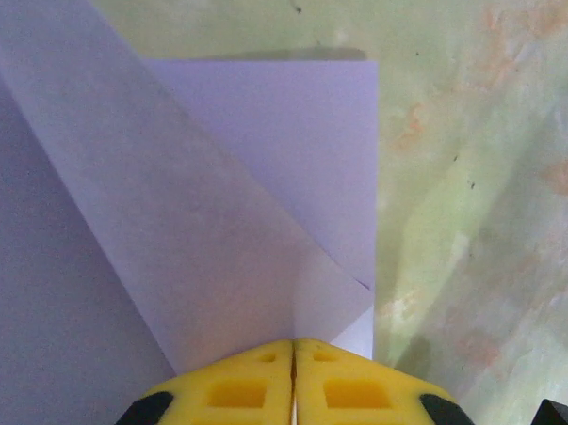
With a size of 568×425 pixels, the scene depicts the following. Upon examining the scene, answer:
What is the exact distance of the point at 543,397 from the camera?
9.25 inches

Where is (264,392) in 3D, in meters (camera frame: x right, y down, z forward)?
(-0.004, 0.033, 0.067)

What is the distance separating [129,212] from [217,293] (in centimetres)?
2.5

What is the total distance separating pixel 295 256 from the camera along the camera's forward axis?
88 mm

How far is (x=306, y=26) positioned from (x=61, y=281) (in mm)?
69

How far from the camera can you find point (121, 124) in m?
0.06

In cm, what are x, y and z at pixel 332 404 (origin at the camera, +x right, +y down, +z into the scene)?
(0.9, 3.7, 7.0)

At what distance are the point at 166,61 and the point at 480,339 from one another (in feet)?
0.55

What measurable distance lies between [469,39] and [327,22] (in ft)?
0.20

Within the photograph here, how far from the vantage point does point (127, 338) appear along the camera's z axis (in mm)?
69

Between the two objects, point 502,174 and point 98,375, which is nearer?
point 98,375

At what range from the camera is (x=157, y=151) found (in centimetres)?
6.5

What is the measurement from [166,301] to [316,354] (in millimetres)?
34

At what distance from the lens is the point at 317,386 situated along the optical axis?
0.07 metres

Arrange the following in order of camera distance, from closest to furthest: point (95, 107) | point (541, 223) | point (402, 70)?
point (95, 107), point (402, 70), point (541, 223)

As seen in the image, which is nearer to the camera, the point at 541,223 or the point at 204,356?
the point at 204,356

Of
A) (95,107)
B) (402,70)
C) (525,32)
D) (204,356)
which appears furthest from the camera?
(525,32)

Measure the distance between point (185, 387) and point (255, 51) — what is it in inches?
2.56

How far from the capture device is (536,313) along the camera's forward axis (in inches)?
7.78

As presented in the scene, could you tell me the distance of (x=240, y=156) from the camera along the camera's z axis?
7.4 cm

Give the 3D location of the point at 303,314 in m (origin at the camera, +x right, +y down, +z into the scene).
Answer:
(0.005, 0.026, 0.093)

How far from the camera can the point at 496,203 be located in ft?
0.48

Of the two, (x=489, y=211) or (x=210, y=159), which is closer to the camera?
(x=210, y=159)
